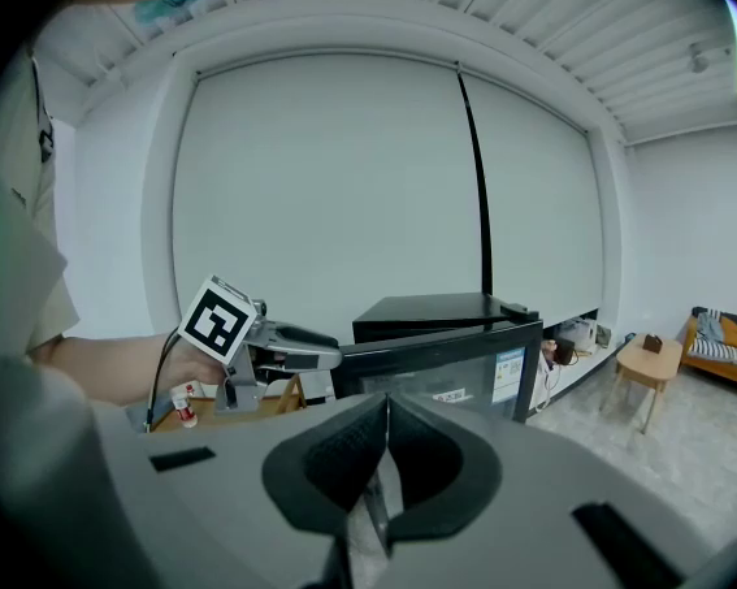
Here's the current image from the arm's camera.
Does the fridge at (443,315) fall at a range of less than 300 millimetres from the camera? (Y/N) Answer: N
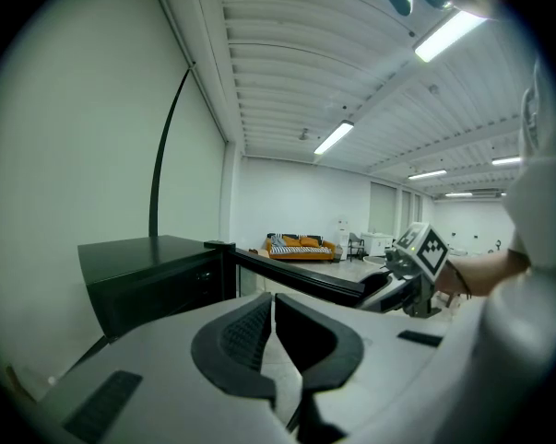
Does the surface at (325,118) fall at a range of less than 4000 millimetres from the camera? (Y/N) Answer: Y
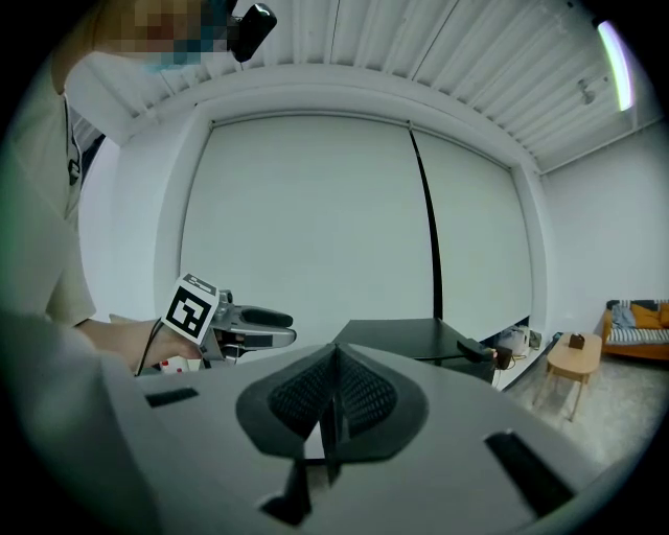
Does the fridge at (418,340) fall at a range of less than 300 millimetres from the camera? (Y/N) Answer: N
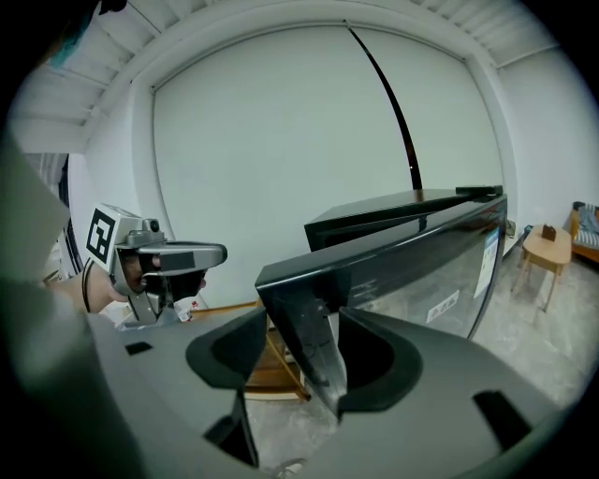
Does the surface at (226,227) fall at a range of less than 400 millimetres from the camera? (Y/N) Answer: N
